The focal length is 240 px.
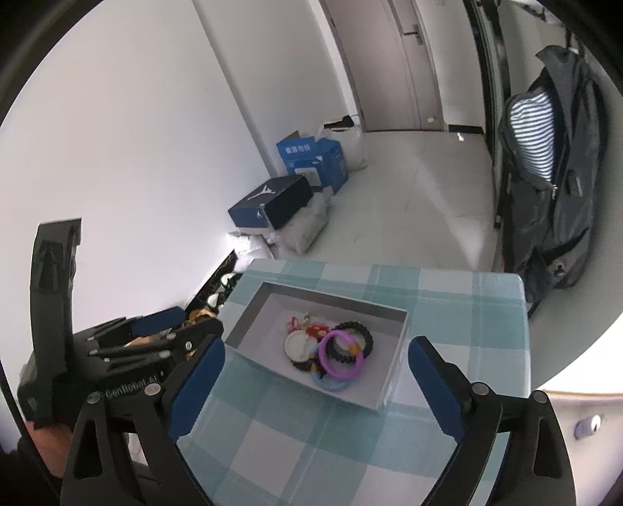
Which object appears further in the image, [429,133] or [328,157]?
[429,133]

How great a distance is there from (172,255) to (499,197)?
4.493 ft

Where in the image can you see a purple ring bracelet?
(343, 357)

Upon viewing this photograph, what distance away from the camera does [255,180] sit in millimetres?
1244

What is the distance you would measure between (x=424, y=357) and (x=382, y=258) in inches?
34.55

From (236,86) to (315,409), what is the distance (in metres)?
1.412

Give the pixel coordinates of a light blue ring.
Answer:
(331, 386)

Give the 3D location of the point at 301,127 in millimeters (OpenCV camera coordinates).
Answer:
(-72, -887, 1526)

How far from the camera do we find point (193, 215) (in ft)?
3.190

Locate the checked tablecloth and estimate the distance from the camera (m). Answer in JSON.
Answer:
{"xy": [311, 429], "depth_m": 0.204}

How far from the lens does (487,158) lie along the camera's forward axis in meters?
1.263

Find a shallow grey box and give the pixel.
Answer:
(397, 343)

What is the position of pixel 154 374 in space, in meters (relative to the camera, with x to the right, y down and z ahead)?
(-0.086, 0.064, 0.097)

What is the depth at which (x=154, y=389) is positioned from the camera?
0.061 meters

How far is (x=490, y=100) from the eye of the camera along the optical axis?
1134 mm

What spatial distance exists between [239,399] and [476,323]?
30.4 centimetres

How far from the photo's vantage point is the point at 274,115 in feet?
4.266

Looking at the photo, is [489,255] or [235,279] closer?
[489,255]

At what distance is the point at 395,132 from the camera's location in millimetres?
2004

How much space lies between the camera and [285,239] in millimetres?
1062

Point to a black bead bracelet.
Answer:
[356, 329]

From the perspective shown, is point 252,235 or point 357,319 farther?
point 252,235
